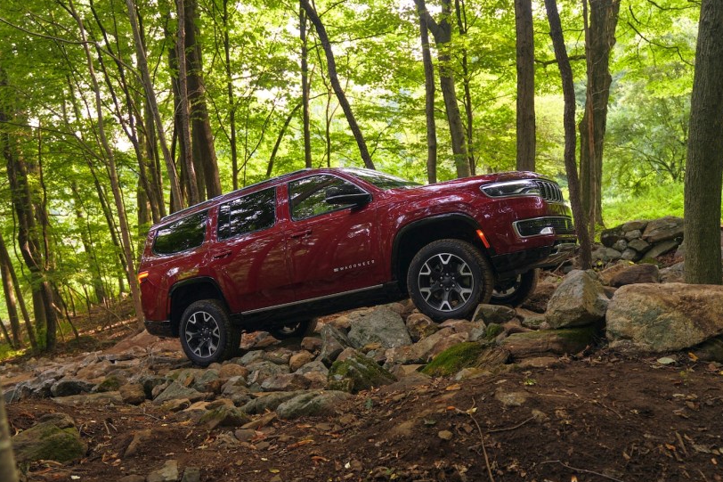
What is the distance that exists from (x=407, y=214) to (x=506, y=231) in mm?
1055

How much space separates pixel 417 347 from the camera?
597cm

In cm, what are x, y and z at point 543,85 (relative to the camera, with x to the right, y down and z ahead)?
(499, -428, 1620)

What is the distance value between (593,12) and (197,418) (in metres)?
13.2

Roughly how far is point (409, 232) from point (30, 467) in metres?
4.12

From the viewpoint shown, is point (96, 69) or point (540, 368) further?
point (96, 69)

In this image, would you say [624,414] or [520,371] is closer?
[624,414]

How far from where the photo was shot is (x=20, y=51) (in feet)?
38.9

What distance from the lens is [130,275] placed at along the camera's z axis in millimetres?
14010

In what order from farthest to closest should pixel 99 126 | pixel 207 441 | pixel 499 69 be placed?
1. pixel 499 69
2. pixel 99 126
3. pixel 207 441

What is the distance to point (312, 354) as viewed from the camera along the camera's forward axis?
7.16 metres

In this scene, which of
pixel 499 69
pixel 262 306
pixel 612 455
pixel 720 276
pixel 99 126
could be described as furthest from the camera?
pixel 499 69

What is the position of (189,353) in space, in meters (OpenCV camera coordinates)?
(-2.31, 1.50, 7.72)

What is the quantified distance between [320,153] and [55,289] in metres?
9.01

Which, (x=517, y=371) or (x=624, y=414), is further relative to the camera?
(x=517, y=371)

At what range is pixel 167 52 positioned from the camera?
1385 cm

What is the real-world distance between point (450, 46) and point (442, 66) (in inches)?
58.3

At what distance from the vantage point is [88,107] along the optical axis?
13957mm

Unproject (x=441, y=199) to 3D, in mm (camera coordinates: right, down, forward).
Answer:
(848, -446, 6250)

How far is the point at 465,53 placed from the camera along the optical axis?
47.2 ft

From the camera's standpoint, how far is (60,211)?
69.4 feet

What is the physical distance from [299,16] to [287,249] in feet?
34.4

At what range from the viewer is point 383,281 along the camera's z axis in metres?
6.53
